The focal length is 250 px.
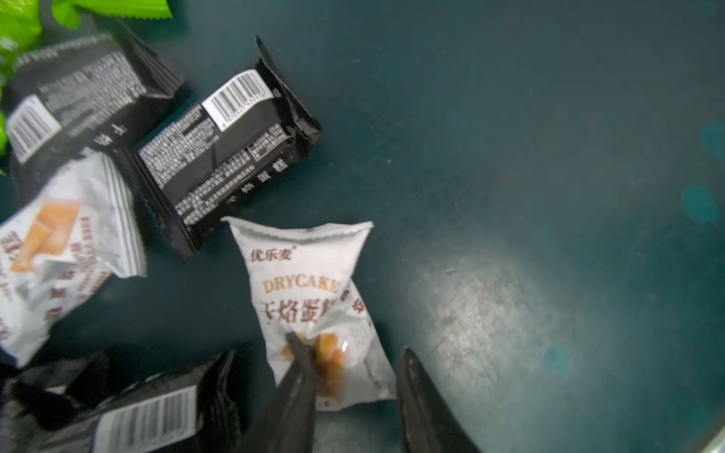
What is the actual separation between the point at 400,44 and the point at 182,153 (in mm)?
109

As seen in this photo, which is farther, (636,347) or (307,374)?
(636,347)

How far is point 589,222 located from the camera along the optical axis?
0.364 ft

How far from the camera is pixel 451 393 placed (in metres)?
0.108

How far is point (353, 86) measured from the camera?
122mm

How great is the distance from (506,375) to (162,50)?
0.713 ft

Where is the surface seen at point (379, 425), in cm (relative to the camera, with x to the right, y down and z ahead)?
(0.9, 8.1, 10.7)

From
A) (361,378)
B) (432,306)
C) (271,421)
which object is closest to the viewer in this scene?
(271,421)

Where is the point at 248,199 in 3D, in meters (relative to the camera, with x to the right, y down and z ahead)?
(-0.049, -0.009, 0.113)

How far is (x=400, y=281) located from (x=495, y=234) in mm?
47

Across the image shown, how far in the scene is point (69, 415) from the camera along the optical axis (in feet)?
0.317

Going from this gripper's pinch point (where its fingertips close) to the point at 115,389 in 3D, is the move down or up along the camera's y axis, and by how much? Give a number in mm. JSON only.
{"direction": "down", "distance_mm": 20}

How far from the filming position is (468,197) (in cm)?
11.5

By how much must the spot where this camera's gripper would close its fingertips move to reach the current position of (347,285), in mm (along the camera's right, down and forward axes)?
(-5, -27, 2)

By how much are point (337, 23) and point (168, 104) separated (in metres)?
0.088

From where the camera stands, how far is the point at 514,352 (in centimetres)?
10.8

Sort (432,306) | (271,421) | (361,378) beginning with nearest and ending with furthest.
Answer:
(271,421) → (361,378) → (432,306)

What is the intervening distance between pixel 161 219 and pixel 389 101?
0.113 meters

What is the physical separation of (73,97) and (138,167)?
1.37 inches

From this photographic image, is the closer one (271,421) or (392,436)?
(271,421)

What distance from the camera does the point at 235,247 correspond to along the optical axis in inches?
4.64

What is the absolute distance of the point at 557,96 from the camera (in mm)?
117

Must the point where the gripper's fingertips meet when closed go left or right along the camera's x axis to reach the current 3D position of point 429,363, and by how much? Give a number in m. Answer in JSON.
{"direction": "right", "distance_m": 0.030}

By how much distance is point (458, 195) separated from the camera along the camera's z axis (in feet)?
0.378

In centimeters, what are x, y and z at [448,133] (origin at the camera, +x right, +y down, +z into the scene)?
(4.1, -3.8, 11.8)

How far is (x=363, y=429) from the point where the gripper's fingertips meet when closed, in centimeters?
3.5

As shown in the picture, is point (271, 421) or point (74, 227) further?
point (74, 227)
